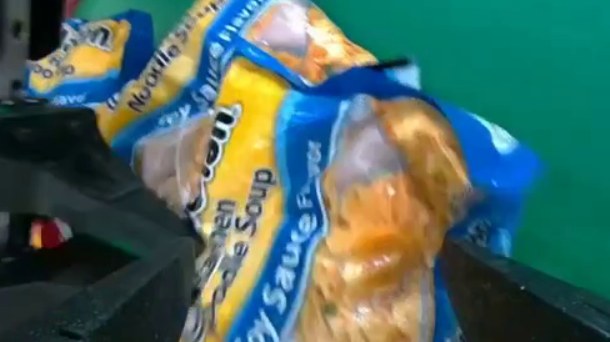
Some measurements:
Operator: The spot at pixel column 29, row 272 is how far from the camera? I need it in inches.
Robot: Around 5.8 in.
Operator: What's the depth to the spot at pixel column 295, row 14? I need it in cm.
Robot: Looks like 17.0 cm.
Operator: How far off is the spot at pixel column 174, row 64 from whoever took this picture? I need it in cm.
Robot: 19.7 cm from the camera.
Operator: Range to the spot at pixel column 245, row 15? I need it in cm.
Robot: Around 17.8 cm.
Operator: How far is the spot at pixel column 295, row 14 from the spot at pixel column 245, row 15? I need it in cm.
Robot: Around 2.3 cm, point to point.
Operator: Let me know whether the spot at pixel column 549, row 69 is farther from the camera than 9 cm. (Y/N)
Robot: Y
